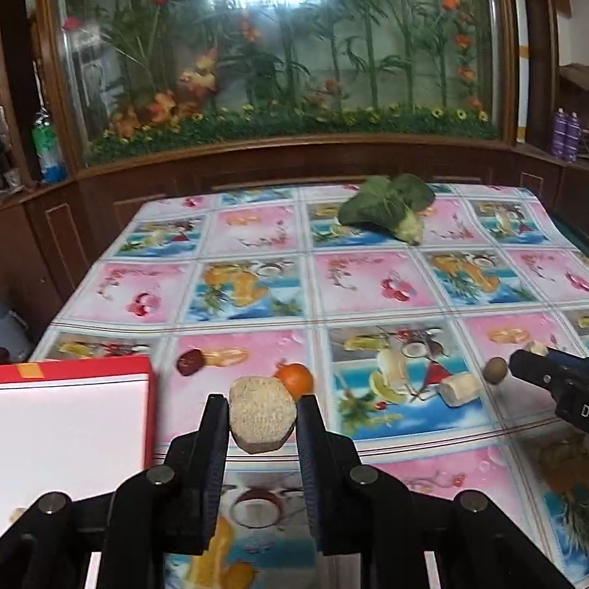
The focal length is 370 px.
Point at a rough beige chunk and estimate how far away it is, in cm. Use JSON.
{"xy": [262, 411], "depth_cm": 11.3}
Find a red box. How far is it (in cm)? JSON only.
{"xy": [28, 375], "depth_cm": 29.1}
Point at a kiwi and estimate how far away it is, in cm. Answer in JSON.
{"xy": [496, 369], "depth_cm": 26.1}
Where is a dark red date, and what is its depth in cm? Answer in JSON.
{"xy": [190, 363], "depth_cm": 31.8}
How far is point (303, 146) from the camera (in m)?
1.220
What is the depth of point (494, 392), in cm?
26.1
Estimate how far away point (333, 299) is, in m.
0.392
